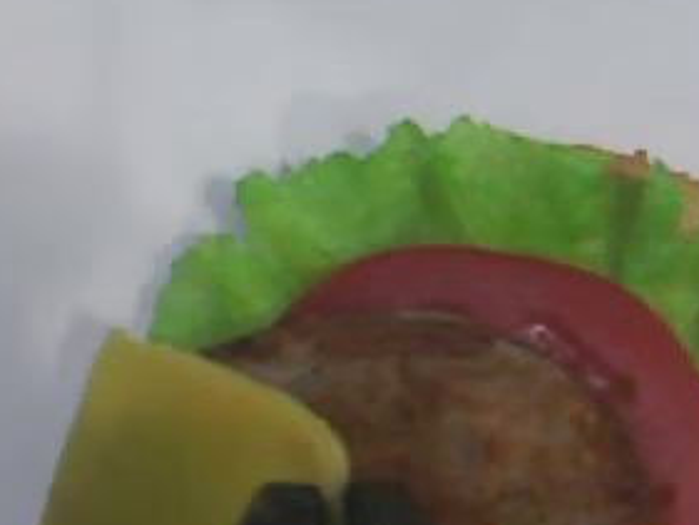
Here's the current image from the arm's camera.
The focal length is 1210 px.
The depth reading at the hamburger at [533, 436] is 16.3 cm.
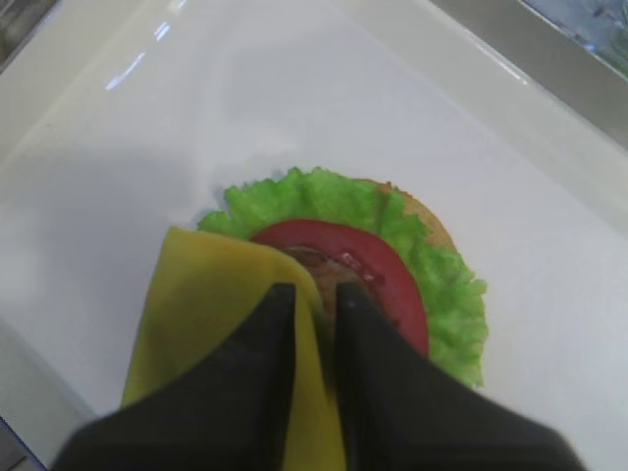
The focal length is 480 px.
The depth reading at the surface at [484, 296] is 19.3 cm.
